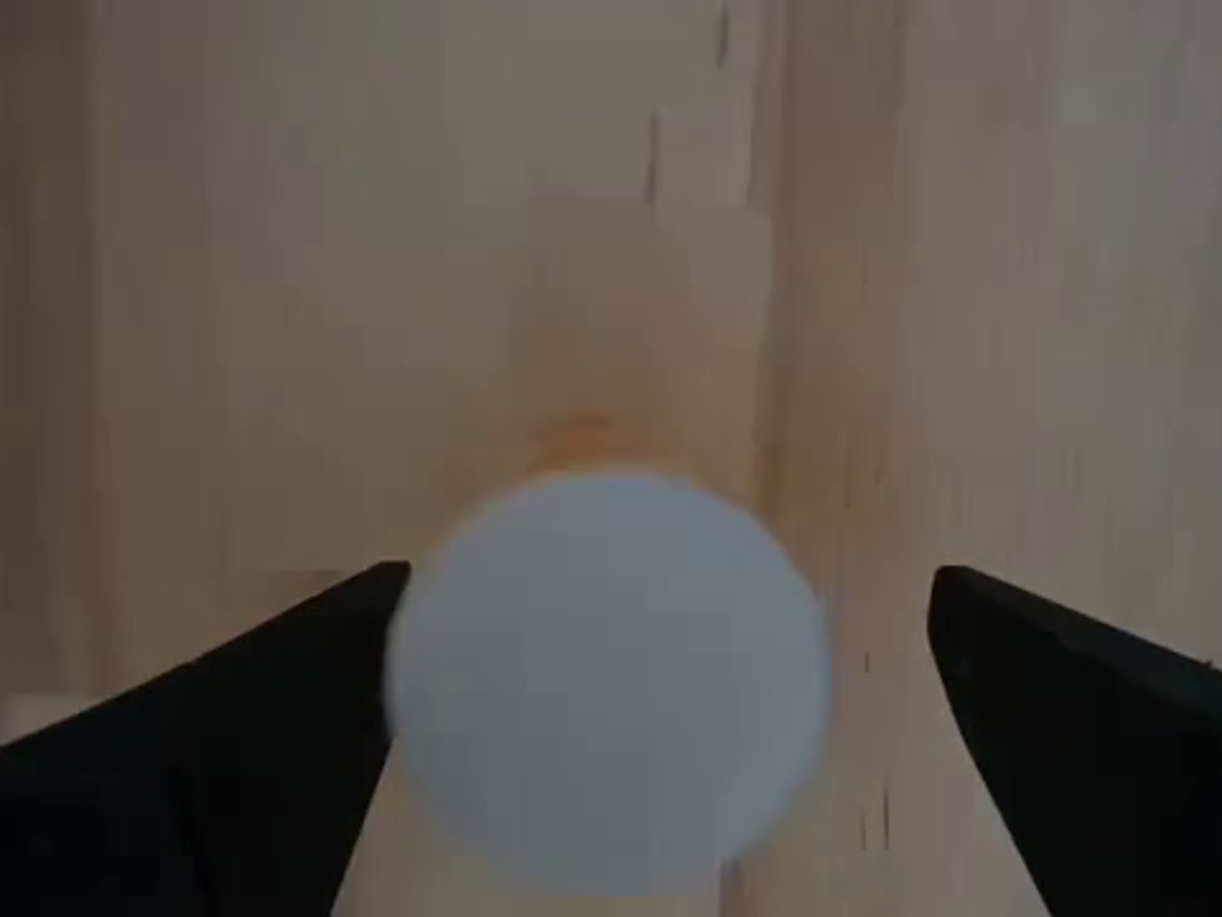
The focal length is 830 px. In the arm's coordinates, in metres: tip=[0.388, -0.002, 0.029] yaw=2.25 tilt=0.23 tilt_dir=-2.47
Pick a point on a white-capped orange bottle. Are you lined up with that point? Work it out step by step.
White-capped orange bottle: pixel (609, 676)
Where the gripper would land: (690, 611)
Offset right in the image ≈ -0.011 m
Offset up in the image ≈ 0.004 m
Image right, in the arm's axes = (cos(yaw), sin(yaw)) = (cos(2.25), sin(2.25)) = (-0.628, 0.778)
Image up, in the arm's axes = (-sin(yaw), cos(yaw)) = (-0.778, -0.628)
Move = offset right × image right + offset up × image up = -0.011 × (-0.628, 0.778) + 0.004 × (-0.778, -0.628) = (0.004, -0.011) m
Goal = tip + move = (0.388, -0.002) + (0.004, -0.011) = (0.392, -0.013) m
Distance to move = √(0.004² + (-0.011)²) = 0.012 m
Lined up (within 0.02 m)? 0.012 < 0.02, so yes
